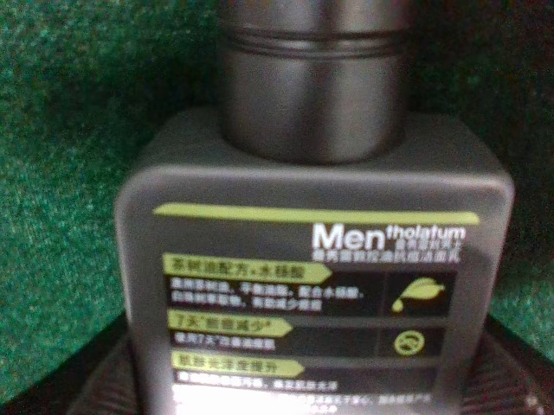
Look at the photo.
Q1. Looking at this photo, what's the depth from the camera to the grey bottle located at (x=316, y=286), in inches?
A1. around 3.3 in

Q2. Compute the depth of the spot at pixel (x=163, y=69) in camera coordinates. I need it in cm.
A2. around 10.4 cm

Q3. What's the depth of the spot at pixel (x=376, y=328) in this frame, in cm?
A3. around 8.7 cm

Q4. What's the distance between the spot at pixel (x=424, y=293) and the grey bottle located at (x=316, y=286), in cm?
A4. around 1.7 cm

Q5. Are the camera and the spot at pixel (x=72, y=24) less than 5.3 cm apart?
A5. no

